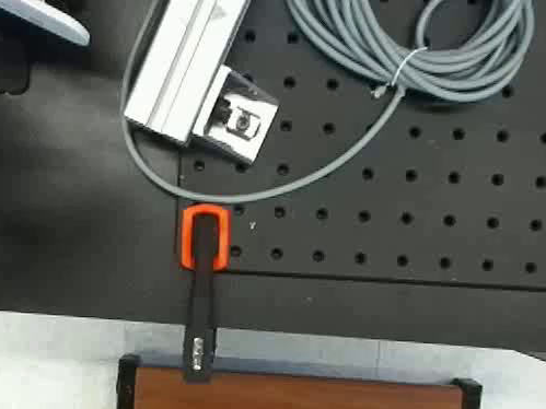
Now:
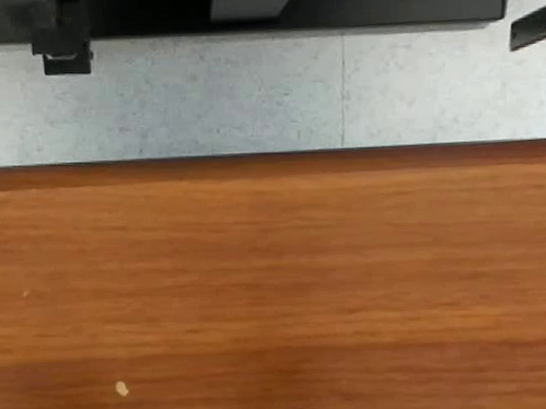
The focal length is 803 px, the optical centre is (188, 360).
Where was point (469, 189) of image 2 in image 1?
out of view
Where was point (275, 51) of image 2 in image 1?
hidden
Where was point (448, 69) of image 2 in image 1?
hidden
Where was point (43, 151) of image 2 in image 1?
hidden
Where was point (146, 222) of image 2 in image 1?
out of view
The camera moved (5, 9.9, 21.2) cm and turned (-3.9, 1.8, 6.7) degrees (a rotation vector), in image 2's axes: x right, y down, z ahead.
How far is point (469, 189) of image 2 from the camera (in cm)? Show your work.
In image 1: out of view, so can't triangulate
Depth by eye ≈ 27.6 cm
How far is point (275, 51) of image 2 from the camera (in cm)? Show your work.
In image 1: hidden, so can't triangulate
Depth by eye ≈ 97.7 cm
